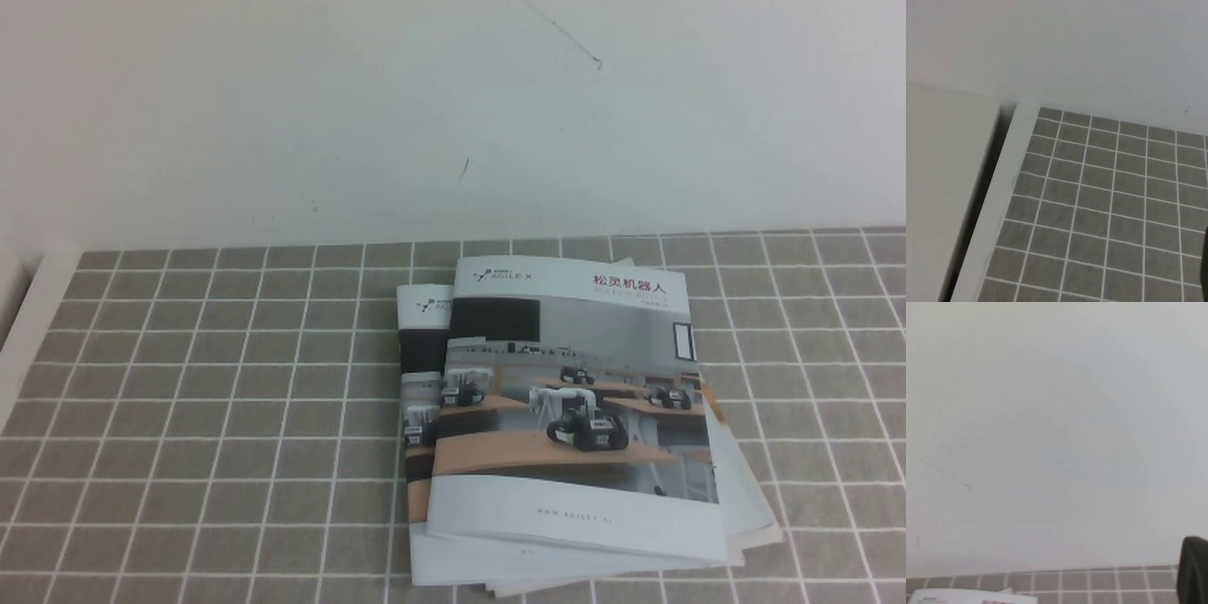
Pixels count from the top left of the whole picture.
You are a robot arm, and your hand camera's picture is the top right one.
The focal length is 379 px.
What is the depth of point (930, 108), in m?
0.664
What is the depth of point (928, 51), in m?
0.625
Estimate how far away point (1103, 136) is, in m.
0.670
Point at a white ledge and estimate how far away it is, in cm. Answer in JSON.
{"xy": [1006, 188], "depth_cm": 56.9}
